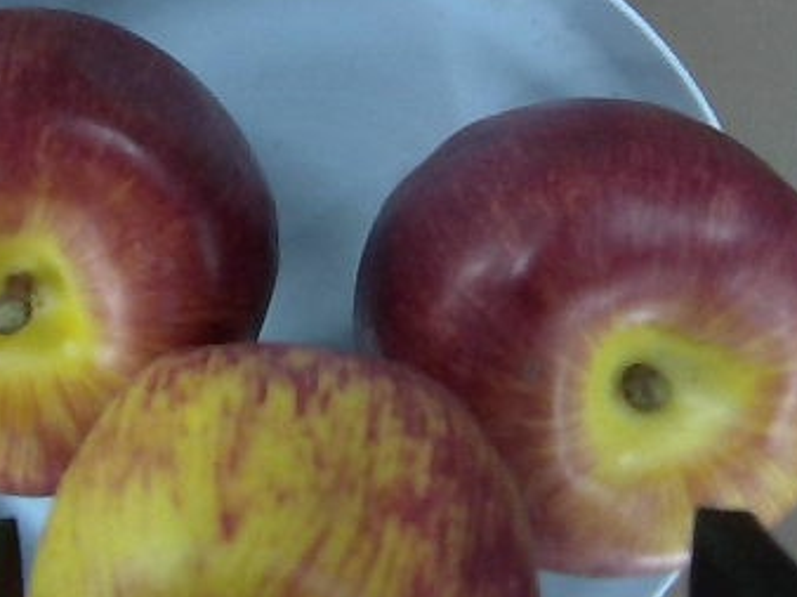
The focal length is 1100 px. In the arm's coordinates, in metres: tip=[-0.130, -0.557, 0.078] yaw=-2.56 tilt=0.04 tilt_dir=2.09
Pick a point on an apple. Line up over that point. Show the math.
Apple: pixel (24, 208)
Spot straight below the gripper: (327, 364)
Offset right in the picture ≈ -0.046 m
Offset up in the picture ≈ 0.050 m
Picture right, in the arm's axes = (cos(yaw), sin(yaw)) = (cos(-2.56), sin(-2.56)) = (-0.836, -0.549)
Picture up, in the arm's axes = (-sin(yaw), cos(yaw)) = (0.549, -0.836)
Move = offset right * picture right + offset up * picture up = -0.046 * (-0.836, -0.549) + 0.050 * (0.549, -0.836) = (0.066, -0.017) m
Goal = tip + move = (-0.130, -0.557) + (0.066, -0.017) = (-0.064, -0.574) m
Length of the move = sqrt(0.066^2 + (-0.017)^2) = 0.068 m
Lined up before the move (within 0.02 m)? 0.068 >= 0.02, so no
